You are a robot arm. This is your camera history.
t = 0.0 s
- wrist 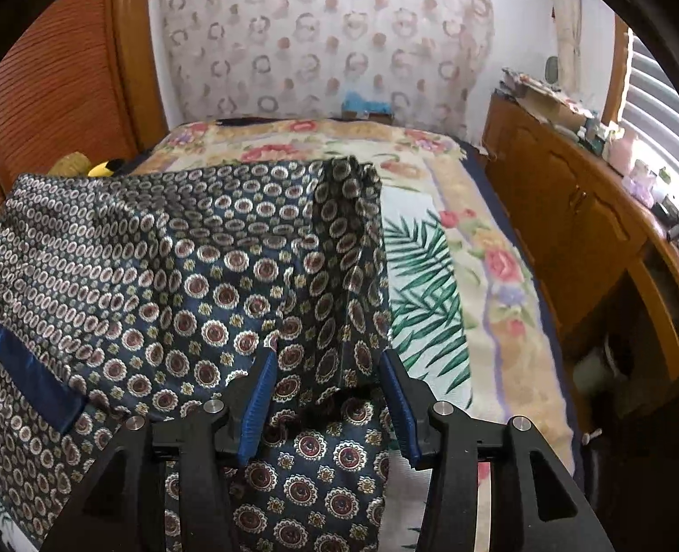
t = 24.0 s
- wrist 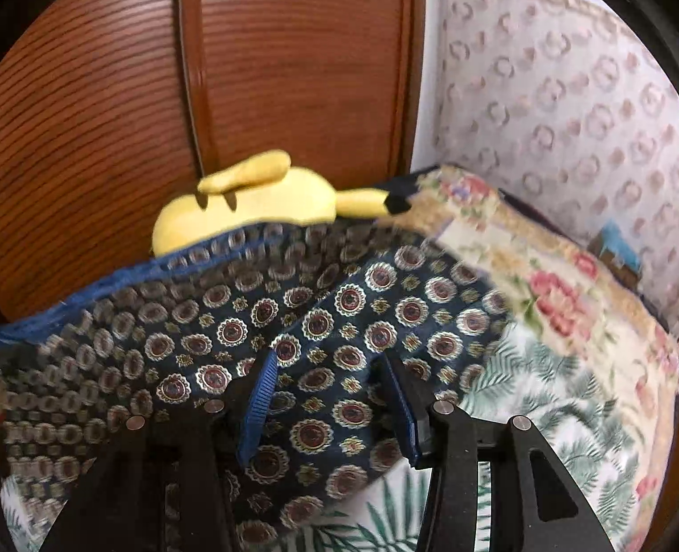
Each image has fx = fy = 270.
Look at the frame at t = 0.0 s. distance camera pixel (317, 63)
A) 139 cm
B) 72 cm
A

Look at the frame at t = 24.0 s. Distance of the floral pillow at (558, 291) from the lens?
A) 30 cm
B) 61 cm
B

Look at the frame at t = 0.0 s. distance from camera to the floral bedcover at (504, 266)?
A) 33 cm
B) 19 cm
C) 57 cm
C

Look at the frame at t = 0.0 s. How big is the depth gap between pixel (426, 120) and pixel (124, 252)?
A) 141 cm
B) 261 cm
A

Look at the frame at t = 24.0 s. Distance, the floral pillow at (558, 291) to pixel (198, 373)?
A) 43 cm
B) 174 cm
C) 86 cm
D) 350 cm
C

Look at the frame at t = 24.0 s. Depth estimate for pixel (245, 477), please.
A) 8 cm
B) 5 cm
A

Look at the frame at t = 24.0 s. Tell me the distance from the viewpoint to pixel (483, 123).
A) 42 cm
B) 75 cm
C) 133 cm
C

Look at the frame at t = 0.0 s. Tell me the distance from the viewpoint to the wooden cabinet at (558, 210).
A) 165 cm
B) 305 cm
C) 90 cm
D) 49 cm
C

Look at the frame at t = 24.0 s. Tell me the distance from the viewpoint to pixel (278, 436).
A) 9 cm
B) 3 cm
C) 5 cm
A

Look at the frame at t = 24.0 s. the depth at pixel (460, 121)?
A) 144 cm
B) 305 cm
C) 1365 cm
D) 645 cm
A

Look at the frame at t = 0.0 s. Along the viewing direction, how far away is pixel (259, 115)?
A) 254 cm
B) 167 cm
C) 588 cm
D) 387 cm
B

